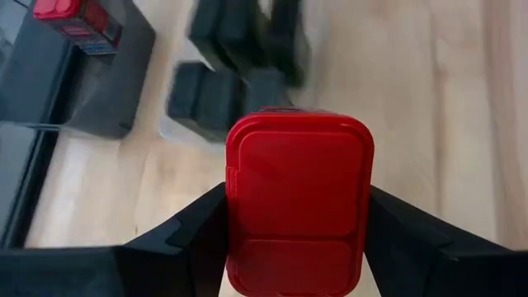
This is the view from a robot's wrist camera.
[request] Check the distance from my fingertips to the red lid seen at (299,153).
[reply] 1.4 inches.
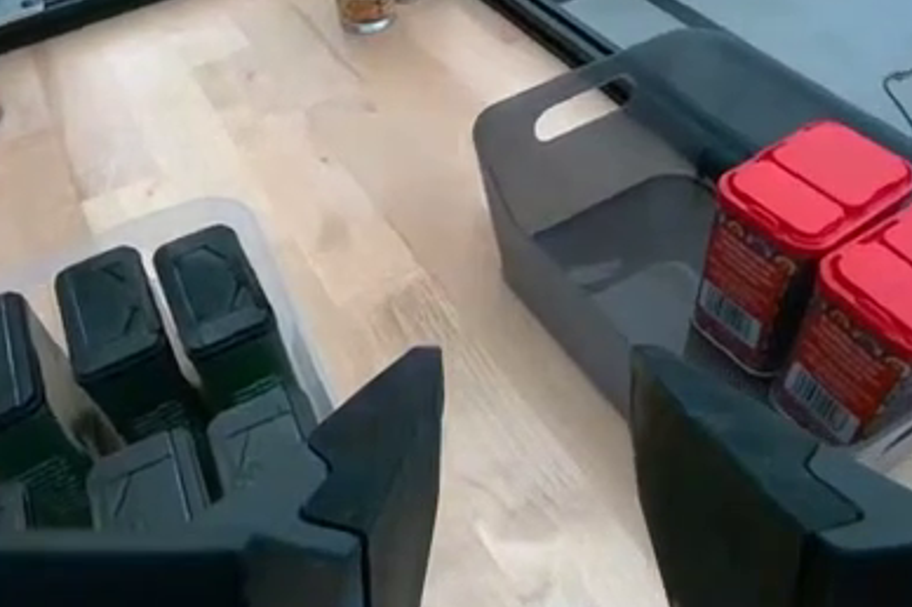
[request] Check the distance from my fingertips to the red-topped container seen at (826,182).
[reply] 8.4 inches.
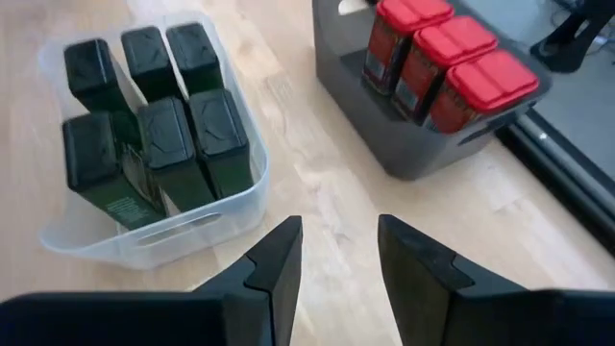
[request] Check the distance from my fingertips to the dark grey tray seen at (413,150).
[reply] 6.1 inches.
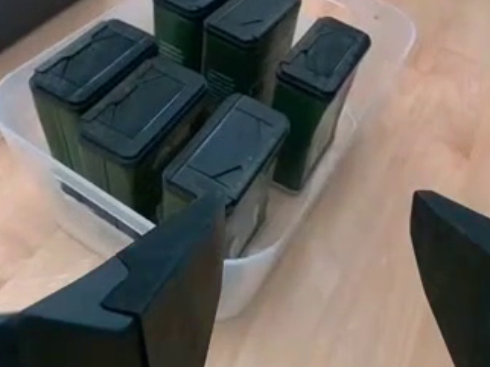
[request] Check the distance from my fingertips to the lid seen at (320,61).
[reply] 5.5 inches.
